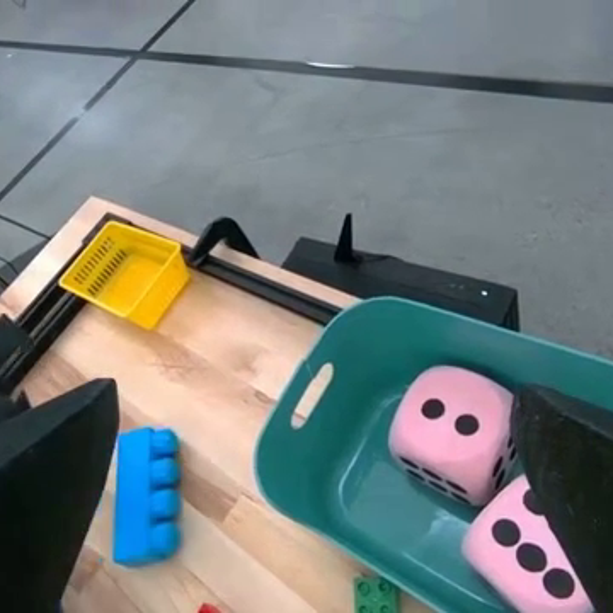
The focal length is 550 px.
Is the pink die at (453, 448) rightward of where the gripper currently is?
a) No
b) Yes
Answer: b
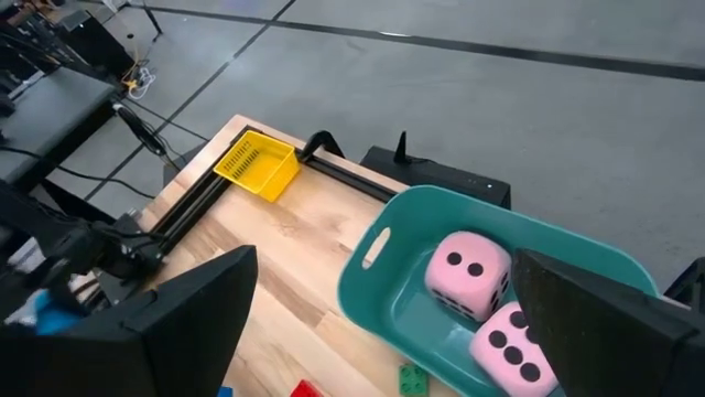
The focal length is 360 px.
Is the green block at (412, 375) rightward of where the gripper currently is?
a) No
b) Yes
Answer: b
